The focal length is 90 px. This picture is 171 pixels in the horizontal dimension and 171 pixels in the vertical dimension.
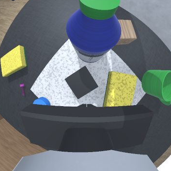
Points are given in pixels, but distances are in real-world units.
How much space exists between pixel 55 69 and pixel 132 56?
0.204m

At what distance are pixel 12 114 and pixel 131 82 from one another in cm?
39.3

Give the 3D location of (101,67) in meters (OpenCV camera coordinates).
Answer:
(0.037, -0.044, 0.207)

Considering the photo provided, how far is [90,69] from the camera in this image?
0.208 metres

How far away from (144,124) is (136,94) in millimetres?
172

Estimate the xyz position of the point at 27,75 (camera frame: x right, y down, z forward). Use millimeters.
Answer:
(-164, -29, 213)

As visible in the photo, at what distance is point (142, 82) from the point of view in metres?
0.206

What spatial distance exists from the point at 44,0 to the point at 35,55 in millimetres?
204

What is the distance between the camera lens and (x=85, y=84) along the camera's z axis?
0.545 feet

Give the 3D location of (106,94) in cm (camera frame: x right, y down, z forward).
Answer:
(4.9, 2.0, 19.8)

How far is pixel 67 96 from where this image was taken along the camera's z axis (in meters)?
0.218

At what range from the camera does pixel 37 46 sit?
0.659 ft

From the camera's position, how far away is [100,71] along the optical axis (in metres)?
0.208

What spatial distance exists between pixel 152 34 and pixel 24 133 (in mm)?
564

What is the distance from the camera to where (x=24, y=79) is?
0.704 feet

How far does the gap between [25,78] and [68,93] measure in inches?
5.41

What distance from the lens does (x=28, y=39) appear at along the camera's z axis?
0.197 meters

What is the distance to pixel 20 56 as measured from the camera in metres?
0.178
